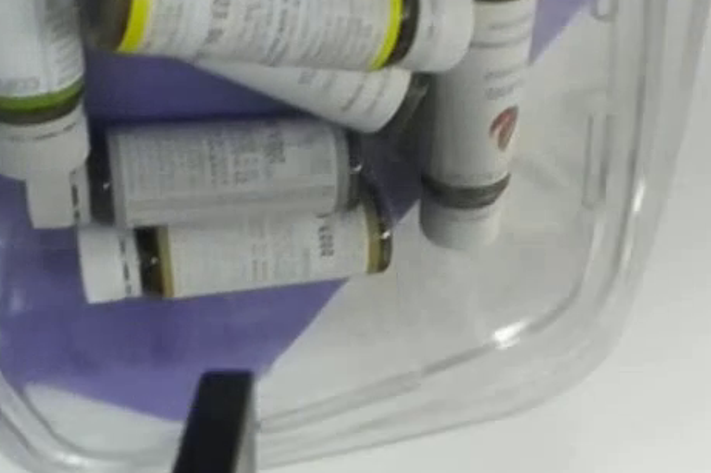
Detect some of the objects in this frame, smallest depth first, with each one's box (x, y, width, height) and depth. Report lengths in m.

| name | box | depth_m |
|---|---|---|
| small white labeled bottle | [194, 62, 239, 77] | 0.249 |
| small white labeled bottle | [26, 117, 336, 111] | 0.258 |
| small white labeled bottle | [77, 191, 316, 113] | 0.278 |

